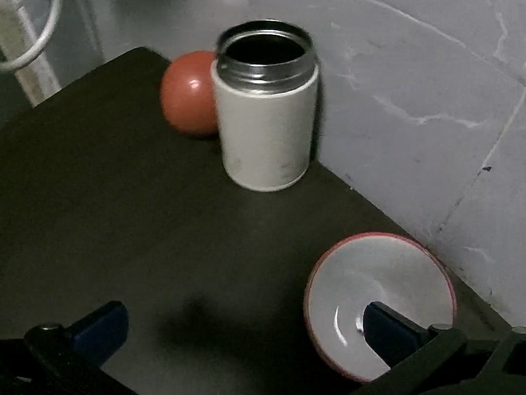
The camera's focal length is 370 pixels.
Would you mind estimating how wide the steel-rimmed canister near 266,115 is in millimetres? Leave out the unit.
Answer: 69
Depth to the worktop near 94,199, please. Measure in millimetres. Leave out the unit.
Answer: 282
